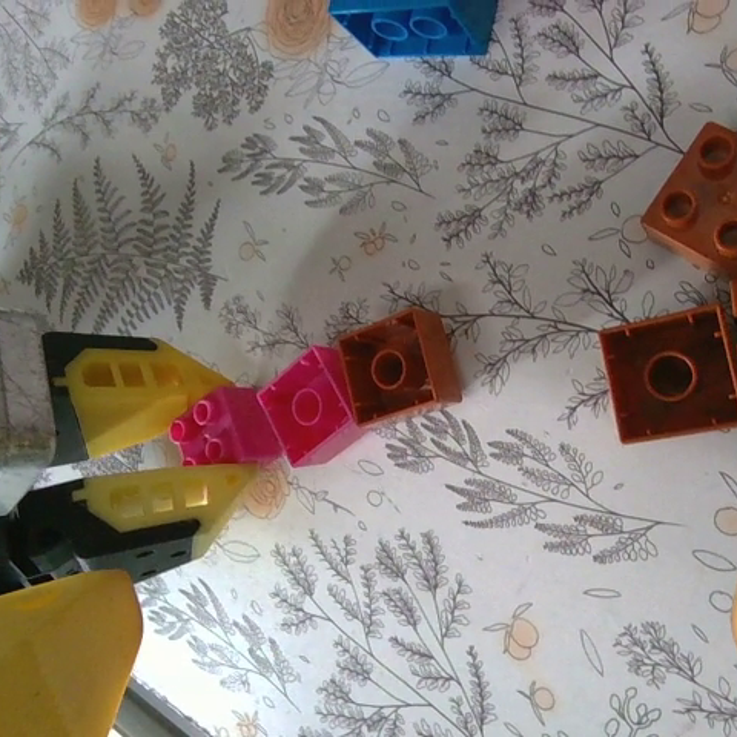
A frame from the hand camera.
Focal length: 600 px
On the horizontal interval spanning the centers of the orange-brown lego located at column 727, row 200 and the pink lego located at column 226, row 429, which end, right or left, is the orange-brown lego located at column 727, row 200 at?
Answer: Right.
If a detector's box slid from the pink lego located at column 226, row 429 onto the blue lego located at column 389, row 26 by mistake, did it slide left or right?
Answer: Right.
If this photo were flipped vertically, top to bottom, would the orange-brown lego located at column 727, row 200 be on the right or left side of the blue lego located at column 389, row 26?
Answer: Right.
If a horizontal line swept down the image from its top edge, which would it touch first, the orange-brown lego located at column 727, row 200 or the pink lego located at column 226, row 429?
Answer: The orange-brown lego.
